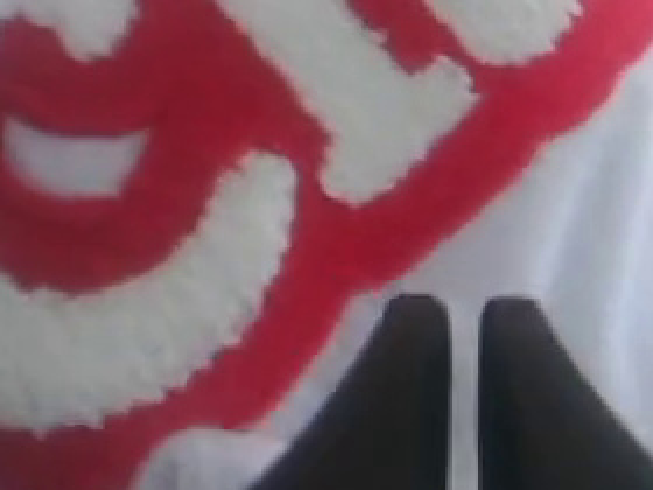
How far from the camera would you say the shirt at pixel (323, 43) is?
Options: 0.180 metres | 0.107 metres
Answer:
0.180 metres
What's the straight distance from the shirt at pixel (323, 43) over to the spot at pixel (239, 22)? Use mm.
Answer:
13 millimetres
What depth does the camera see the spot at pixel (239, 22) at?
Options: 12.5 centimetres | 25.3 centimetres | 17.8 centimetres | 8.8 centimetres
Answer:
17.8 centimetres
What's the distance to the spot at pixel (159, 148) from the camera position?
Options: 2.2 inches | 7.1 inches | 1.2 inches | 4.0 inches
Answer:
7.1 inches
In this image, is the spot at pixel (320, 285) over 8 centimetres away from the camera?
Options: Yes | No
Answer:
Yes
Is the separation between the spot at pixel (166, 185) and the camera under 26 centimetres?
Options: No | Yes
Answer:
Yes
